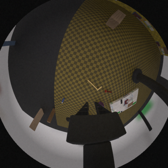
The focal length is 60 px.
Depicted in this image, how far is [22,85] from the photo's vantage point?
132.2 centimetres

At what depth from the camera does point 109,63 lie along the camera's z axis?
212mm

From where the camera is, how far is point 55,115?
1.871 metres

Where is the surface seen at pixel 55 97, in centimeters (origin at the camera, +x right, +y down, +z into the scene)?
(-16.7, 8.1, 29.2)

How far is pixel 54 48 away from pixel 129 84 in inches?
53.15

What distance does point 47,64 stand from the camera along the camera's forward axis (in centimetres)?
106.6

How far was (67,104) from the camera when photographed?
1.015 ft

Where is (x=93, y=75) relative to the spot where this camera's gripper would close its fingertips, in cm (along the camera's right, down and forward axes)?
(1.9, -8.7, 9.1)

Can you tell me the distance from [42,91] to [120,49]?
1.899m

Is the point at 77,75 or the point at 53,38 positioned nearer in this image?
the point at 77,75

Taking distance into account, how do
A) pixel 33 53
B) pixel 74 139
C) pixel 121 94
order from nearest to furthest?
pixel 74 139 → pixel 121 94 → pixel 33 53

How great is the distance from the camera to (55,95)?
283 millimetres

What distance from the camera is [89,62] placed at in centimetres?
21.4

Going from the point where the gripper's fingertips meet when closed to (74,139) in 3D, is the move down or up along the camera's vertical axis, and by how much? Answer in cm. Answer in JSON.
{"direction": "down", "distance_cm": 1.9}

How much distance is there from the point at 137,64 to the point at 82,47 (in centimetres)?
31.2

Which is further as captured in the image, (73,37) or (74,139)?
(73,37)

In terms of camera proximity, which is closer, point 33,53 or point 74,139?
point 74,139

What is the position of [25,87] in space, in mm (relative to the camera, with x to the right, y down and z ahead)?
(-2368, 151, 1352)

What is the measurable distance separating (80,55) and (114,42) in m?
0.164

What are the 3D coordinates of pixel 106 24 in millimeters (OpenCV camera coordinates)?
(100, -261, 131)

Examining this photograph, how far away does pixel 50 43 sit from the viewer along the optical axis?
2.813 ft

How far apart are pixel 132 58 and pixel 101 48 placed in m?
0.177

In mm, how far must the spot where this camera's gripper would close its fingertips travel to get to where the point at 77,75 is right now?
135

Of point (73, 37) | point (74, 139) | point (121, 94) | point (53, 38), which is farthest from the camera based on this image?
point (53, 38)

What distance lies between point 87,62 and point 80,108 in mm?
264

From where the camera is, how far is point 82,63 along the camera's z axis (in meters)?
0.215

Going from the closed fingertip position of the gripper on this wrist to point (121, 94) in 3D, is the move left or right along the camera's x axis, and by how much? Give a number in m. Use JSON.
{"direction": "right", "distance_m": 0.206}
